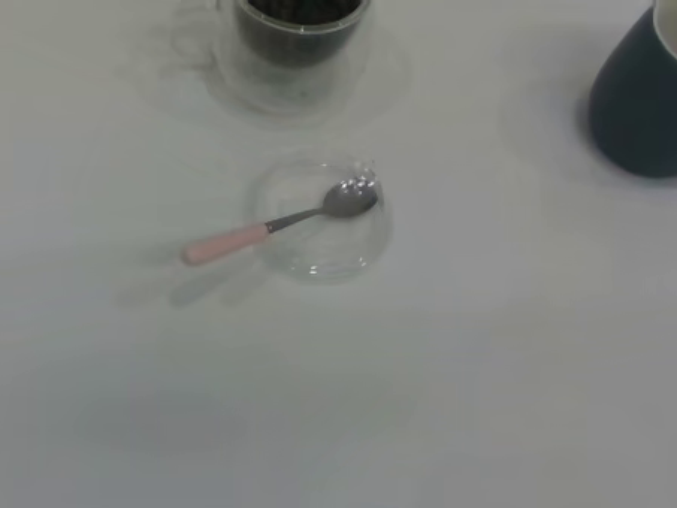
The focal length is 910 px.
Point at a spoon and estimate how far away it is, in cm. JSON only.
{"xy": [351, 197], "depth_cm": 55.8}
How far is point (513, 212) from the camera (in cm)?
56.5
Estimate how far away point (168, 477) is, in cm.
47.9
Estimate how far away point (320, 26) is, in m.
0.521
